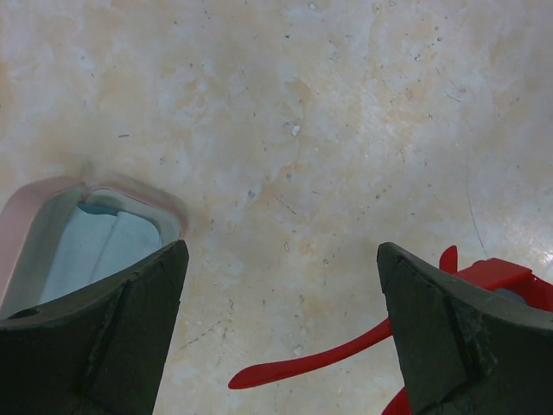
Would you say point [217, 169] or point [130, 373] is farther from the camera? Point [217, 169].
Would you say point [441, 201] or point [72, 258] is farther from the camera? Point [441, 201].
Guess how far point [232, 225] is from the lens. 0.248 m.
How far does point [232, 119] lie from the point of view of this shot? 0.236 m.
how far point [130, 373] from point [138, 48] 0.208 m.
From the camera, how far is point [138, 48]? 0.225 m.
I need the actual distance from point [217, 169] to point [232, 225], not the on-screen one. 0.042 m.
